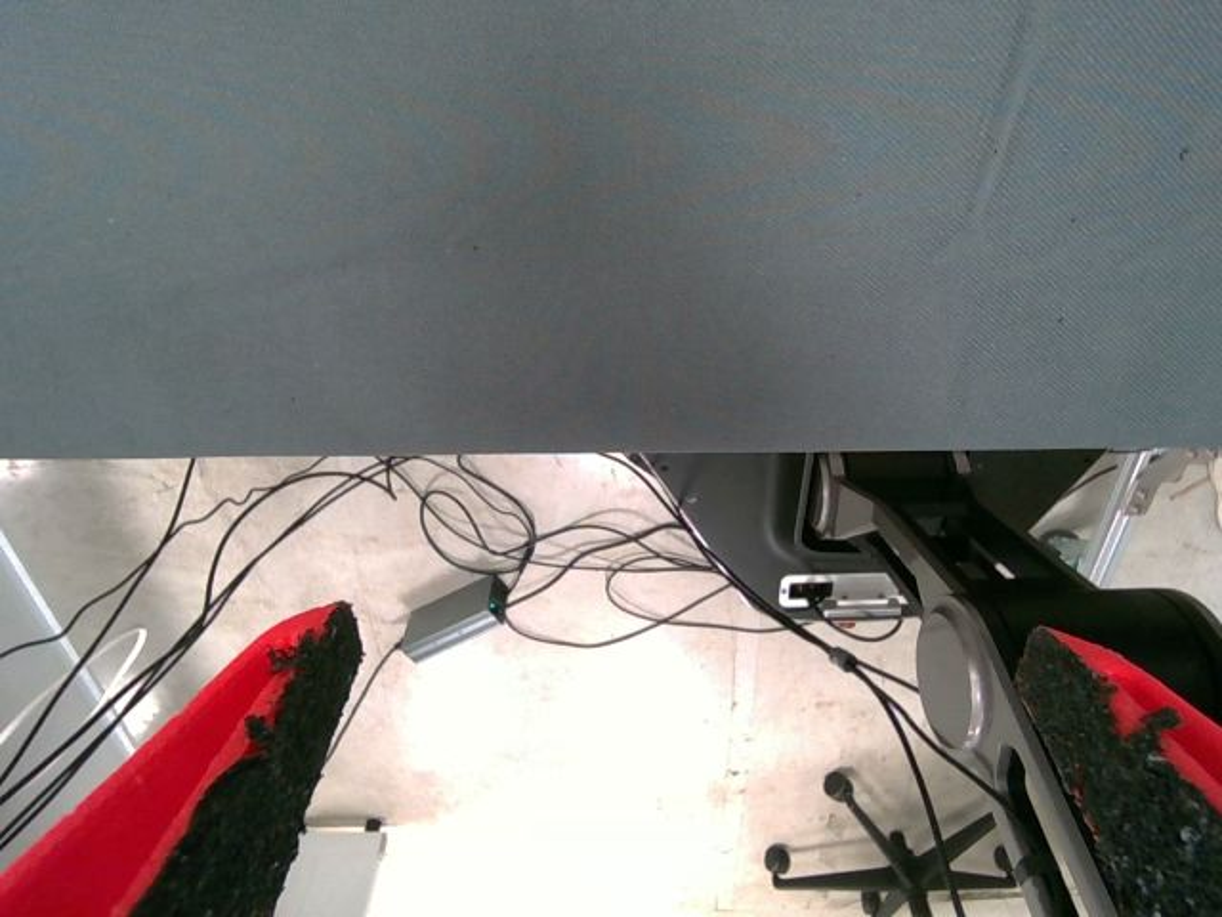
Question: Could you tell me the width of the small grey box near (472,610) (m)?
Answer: 0.094 m

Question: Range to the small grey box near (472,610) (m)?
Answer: 1.401 m

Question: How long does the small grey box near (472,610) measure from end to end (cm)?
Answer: 22.9 cm

